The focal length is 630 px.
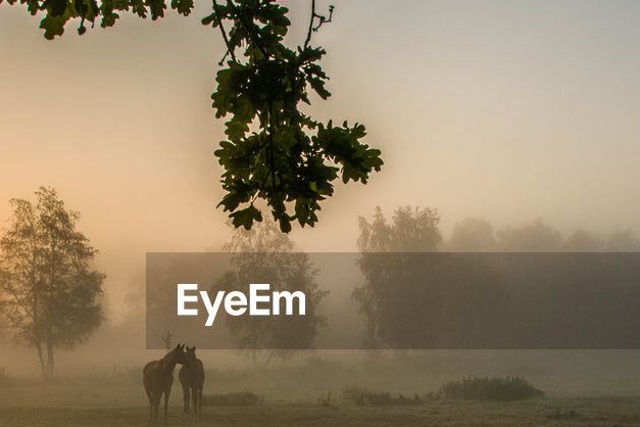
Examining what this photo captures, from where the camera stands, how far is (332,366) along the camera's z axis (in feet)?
171

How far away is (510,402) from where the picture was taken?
25.7 m

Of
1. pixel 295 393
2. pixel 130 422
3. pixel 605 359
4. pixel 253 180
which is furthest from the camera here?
pixel 605 359

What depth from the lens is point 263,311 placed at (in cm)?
4605

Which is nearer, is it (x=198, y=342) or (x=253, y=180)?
(x=253, y=180)

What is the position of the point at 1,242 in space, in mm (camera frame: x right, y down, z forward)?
(-21481, 2140, 43814)

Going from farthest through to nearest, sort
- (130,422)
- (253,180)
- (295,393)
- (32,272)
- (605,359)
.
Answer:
(605,359), (32,272), (295,393), (130,422), (253,180)

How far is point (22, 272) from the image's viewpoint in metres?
44.3

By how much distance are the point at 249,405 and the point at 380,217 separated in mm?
31456

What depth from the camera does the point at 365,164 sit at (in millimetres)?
4072

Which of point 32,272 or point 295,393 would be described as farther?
point 32,272

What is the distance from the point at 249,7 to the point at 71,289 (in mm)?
44695

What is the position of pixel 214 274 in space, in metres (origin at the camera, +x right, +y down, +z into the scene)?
(-10.02, 5.98, 60.90)

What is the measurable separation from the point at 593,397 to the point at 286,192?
2820 cm

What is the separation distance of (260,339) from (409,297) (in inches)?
484

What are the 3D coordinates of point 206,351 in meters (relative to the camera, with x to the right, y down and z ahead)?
(-11.33, 13.97, 62.73)

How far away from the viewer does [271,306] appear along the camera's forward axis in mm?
46107

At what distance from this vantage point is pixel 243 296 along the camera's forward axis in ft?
152

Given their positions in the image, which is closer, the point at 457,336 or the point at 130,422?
the point at 130,422

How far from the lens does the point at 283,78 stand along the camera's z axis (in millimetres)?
4149

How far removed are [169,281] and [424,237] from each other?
84.0ft

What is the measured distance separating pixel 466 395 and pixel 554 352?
1522 inches

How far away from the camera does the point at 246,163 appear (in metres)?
4.14
